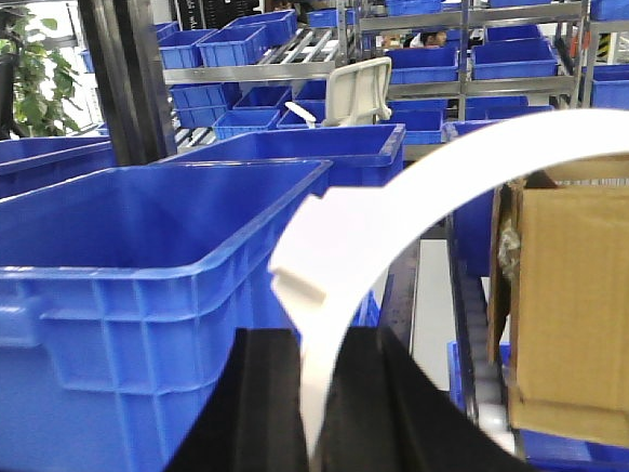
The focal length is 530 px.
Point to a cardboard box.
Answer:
(583, 293)

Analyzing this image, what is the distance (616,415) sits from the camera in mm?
391

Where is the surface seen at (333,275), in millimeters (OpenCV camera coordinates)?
(4, 7, 101)

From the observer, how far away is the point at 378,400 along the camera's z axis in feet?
0.30

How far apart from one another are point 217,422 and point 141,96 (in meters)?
0.94

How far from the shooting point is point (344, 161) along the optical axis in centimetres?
71.9

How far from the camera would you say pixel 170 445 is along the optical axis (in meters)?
0.35

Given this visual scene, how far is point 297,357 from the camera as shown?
0.10 metres

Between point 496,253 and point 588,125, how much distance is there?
1.234ft

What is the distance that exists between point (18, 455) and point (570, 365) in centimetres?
40.0

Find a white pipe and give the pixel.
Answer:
(344, 233)

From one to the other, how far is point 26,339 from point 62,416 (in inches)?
2.98

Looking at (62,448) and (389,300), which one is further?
(389,300)

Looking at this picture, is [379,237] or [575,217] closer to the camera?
[379,237]

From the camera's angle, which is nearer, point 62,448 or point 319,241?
point 319,241

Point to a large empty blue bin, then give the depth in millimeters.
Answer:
[129,293], 319 millimeters

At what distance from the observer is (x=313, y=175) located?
0.57 meters

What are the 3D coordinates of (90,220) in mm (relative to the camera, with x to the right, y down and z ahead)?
(-287, -20, 686)

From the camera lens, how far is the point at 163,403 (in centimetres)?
34.7

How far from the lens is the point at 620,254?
14.08 inches
